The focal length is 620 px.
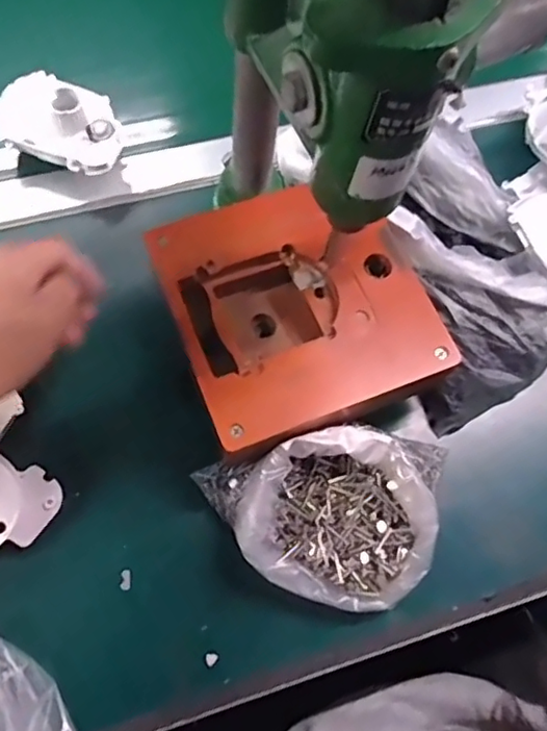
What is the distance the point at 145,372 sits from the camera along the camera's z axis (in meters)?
0.446

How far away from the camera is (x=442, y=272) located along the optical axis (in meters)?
0.420

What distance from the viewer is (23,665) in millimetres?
351

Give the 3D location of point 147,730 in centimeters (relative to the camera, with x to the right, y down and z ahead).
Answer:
(-7.0, 20.0, 35.1)

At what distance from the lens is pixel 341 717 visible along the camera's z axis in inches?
18.18

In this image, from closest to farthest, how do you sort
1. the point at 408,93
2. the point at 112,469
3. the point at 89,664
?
the point at 408,93 < the point at 89,664 < the point at 112,469

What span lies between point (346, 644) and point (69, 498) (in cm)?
19.1

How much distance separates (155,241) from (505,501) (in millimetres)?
285

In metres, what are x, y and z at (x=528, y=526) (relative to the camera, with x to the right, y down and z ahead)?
(0.166, 0.104, 0.415)

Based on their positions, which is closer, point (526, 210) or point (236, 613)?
point (236, 613)

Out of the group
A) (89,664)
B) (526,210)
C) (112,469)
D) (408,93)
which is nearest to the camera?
(408,93)

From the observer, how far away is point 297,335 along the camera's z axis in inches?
15.84

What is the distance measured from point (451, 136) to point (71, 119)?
294 millimetres

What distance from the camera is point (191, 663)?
1.201 feet

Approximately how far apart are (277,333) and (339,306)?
4.6cm

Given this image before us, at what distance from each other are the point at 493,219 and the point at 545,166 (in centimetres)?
7.3

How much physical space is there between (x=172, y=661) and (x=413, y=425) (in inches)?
8.46

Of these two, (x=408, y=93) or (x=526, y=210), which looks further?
(x=526, y=210)

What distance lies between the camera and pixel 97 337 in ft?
1.480

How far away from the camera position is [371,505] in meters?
0.380

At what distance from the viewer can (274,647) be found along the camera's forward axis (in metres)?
0.372

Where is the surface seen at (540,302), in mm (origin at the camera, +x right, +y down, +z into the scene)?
(180, -43, 424)

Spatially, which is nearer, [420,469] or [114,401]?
[420,469]
